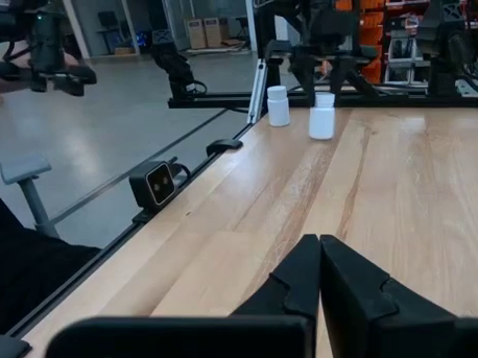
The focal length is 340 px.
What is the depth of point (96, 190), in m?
2.116
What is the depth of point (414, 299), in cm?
6.4
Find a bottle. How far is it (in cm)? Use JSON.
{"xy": [321, 113], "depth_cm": 56.5}
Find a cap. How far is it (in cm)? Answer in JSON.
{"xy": [276, 90], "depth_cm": 63.3}
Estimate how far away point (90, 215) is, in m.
1.906
